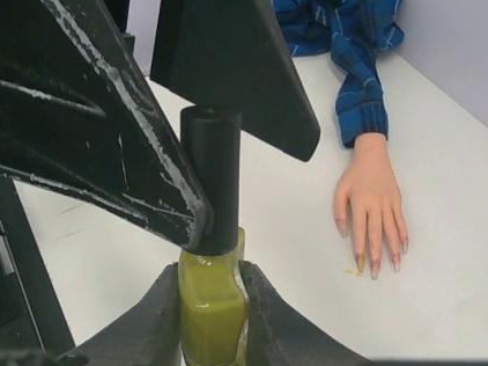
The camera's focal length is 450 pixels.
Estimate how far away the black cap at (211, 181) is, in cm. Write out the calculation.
Physical span: about 3.5 cm
Endpoints: (211, 107), (211, 255)
Apparent span = 255 - 107 = 148 px
Depth = focal length * physical span / apparent span = 450 * 3.5 / 148 = 10.6 cm
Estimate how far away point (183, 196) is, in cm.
10.7
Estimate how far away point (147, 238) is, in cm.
62.0
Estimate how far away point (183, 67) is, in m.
0.173
